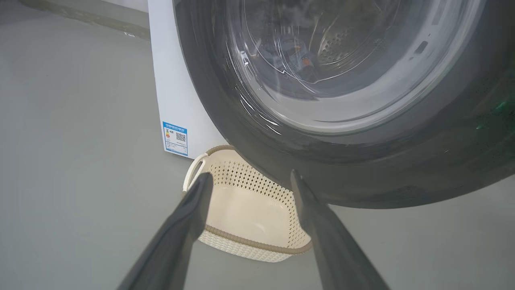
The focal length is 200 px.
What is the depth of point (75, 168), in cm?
48.8
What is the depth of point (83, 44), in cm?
83.7
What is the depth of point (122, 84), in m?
0.773
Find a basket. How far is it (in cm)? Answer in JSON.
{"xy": [254, 230], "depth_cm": 48.7}
